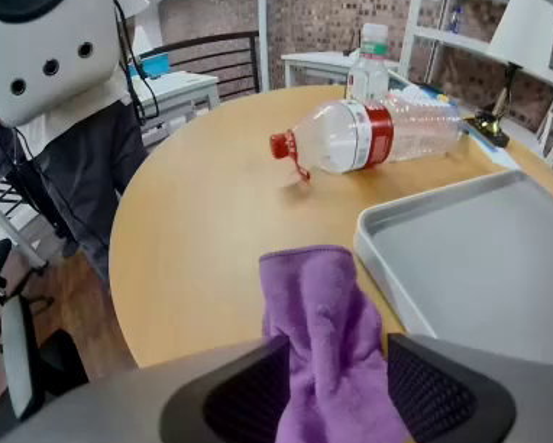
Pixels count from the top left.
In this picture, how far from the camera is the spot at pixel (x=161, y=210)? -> The spot at pixel (x=161, y=210) sits 304 mm from the camera.
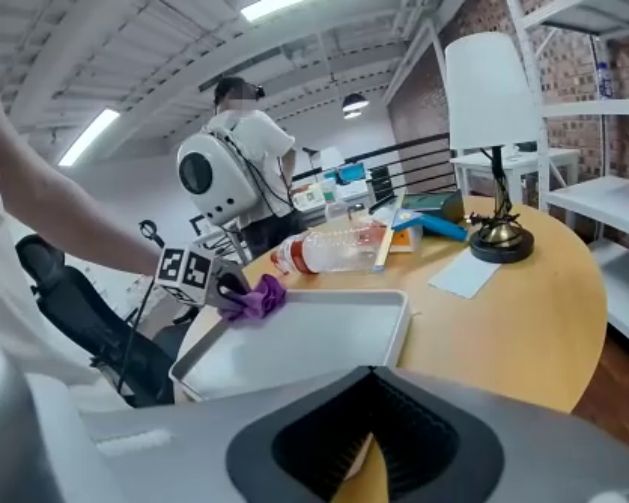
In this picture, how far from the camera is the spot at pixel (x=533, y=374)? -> The spot at pixel (x=533, y=374) sits 146 mm from the camera.
